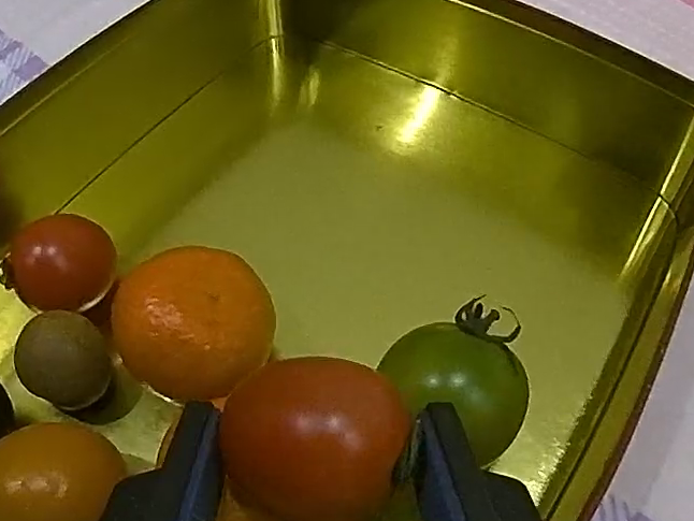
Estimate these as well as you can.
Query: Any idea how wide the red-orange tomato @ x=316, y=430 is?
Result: 0.031 m
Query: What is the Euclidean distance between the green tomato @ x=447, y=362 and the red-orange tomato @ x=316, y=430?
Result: 0.045 m
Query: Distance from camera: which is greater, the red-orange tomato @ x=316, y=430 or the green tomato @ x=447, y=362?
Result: the green tomato
